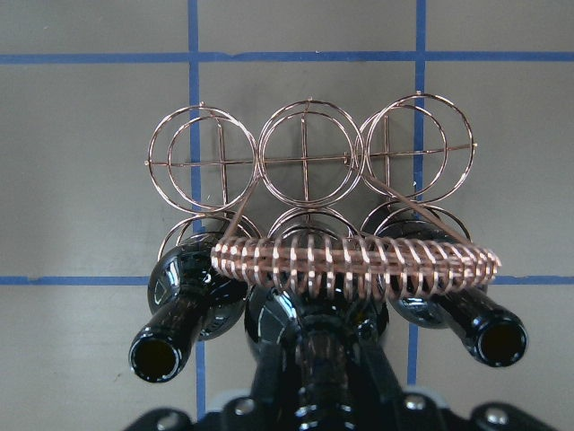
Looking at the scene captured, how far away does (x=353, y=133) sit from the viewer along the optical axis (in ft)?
1.440

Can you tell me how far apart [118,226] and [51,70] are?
0.585 feet

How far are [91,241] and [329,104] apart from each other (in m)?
0.296

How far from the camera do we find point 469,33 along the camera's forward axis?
431 mm

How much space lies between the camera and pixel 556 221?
17.77 inches

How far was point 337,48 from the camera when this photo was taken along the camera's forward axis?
43.3 centimetres

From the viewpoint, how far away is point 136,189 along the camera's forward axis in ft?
1.470

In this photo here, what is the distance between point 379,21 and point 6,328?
530 millimetres

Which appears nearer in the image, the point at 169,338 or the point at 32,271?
the point at 169,338

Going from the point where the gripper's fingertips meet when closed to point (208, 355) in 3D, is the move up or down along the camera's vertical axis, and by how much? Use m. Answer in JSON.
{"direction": "down", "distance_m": 0.101}

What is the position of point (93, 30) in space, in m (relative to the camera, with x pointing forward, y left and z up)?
(0.431, 0.208, 0.191)

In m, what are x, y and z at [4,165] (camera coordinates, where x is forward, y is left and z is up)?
(0.446, 0.311, 0.051)

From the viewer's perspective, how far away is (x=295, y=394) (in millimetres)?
122

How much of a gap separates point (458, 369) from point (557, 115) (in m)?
0.298

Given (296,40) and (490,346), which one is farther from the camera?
(296,40)

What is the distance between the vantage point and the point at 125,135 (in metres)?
0.442

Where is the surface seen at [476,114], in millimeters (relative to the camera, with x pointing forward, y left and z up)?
(439, -196, 104)

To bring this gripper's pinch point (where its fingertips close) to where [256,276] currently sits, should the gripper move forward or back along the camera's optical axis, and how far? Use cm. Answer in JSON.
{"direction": "back", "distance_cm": 2.9}

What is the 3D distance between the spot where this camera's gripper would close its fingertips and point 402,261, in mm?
59

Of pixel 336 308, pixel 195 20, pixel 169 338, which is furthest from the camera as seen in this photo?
pixel 195 20

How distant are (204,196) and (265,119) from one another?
10.5 centimetres

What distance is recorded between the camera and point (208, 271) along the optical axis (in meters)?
0.277

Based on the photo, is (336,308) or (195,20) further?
(195,20)

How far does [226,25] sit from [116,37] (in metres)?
0.116

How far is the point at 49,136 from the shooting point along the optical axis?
0.442m

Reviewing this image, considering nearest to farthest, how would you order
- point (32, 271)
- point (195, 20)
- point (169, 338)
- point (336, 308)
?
point (336, 308)
point (169, 338)
point (195, 20)
point (32, 271)

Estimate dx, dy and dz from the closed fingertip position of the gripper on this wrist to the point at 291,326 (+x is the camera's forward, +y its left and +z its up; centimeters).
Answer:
(1.3, 1.1, 1.3)
